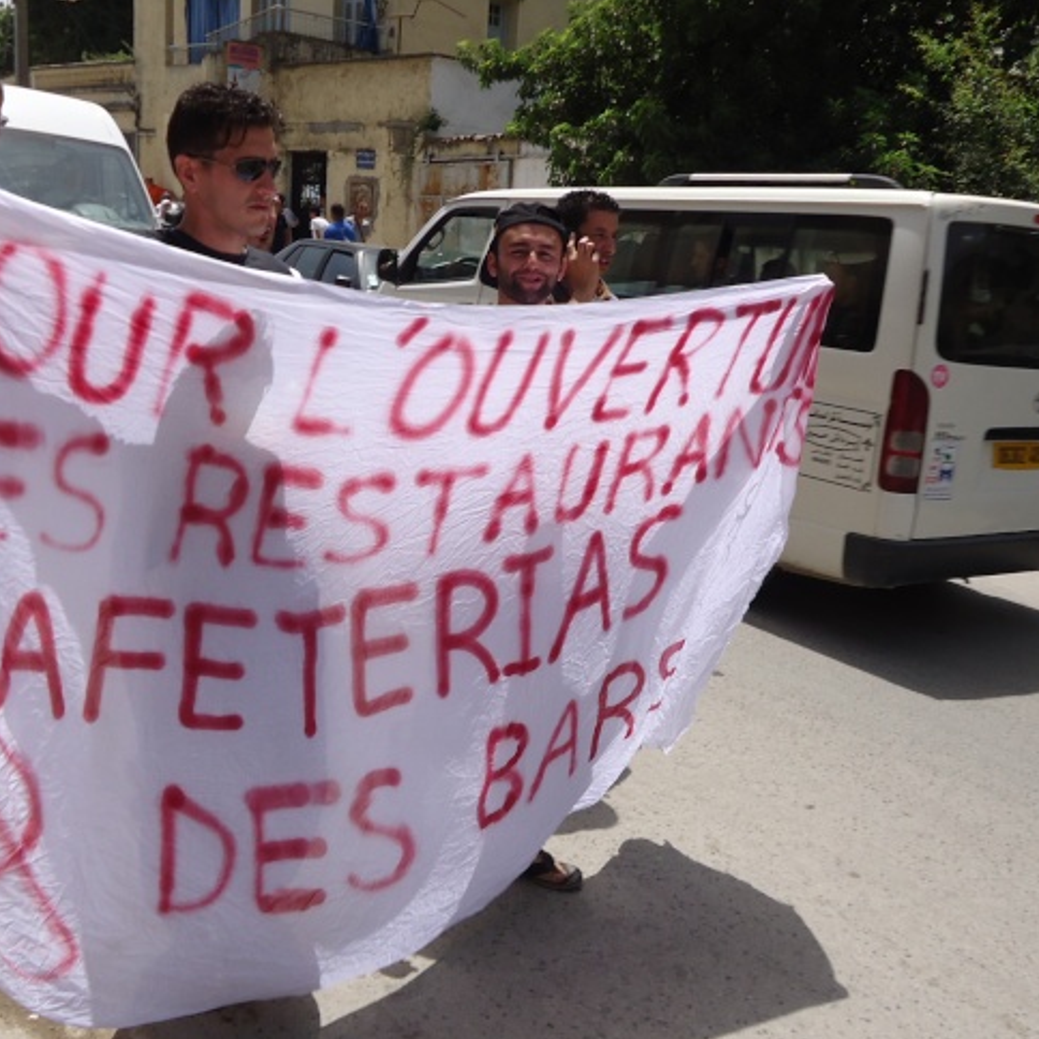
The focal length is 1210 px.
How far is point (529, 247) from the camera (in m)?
3.729
